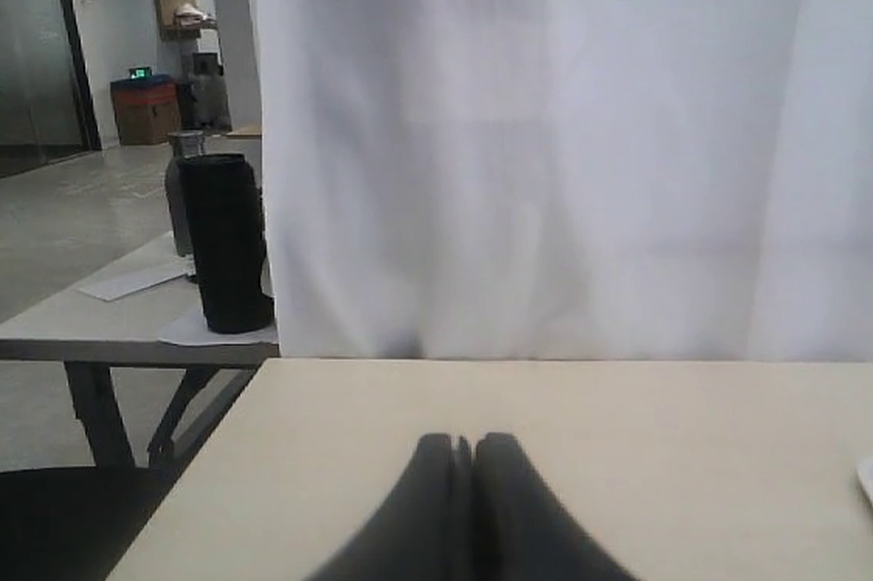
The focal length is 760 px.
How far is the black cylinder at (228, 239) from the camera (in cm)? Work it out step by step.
True size ≈ 17.8 cm
Endpoints: (214, 155), (244, 331)
Size in the image = √((244 − 214)² + (331 − 155)²) = 179 px
Depth = focal length × true size / size in the image = 760 × 17.8 / 179 = 75.6 cm
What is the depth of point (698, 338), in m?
0.670
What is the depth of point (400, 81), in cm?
58.5
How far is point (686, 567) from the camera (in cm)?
43.3
